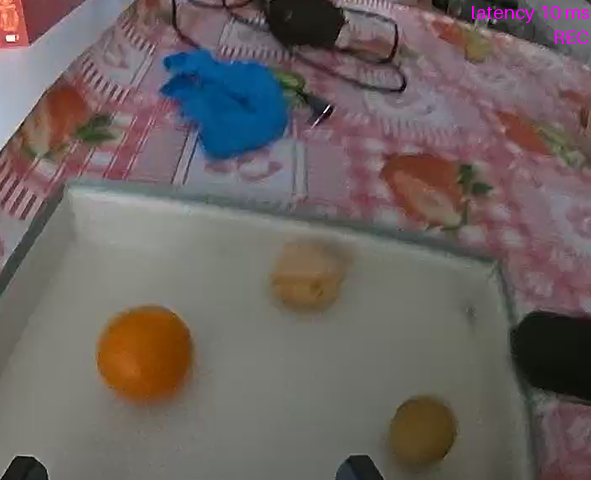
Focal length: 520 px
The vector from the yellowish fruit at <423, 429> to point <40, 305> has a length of 168 mm.
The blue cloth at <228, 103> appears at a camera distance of 347 mm.
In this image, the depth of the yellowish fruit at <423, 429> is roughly 170 mm.
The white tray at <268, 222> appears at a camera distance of 229 mm.
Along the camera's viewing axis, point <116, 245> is 240 mm out.
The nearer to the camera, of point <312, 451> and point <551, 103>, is point <312, 451>.
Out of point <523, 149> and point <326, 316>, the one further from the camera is point <523, 149>.
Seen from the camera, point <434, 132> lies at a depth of 384 mm.
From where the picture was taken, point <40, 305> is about 206 mm away.
